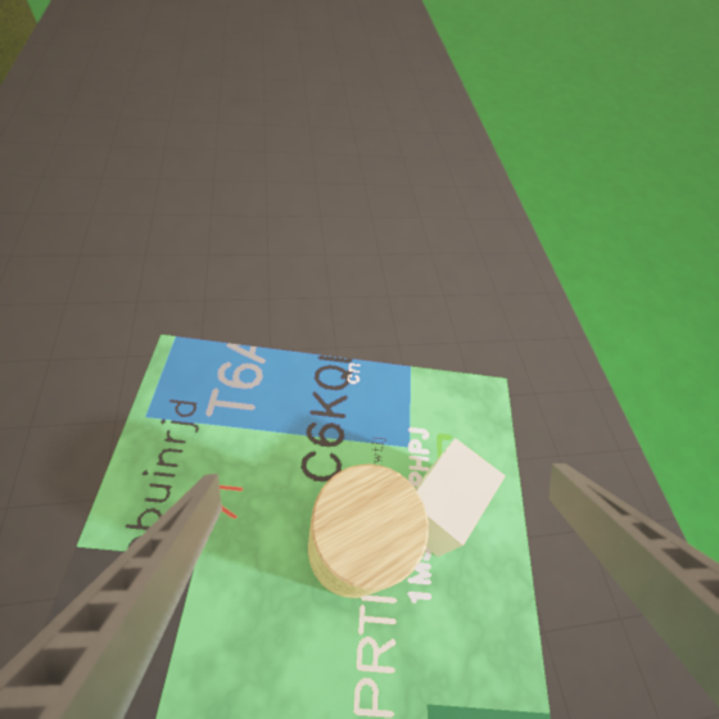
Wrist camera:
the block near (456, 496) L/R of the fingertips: right
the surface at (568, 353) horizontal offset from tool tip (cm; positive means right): 16.4
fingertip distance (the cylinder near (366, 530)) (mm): 71
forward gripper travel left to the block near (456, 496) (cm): 8.8
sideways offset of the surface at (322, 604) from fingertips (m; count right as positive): -0.024
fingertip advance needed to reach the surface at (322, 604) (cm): 8.3
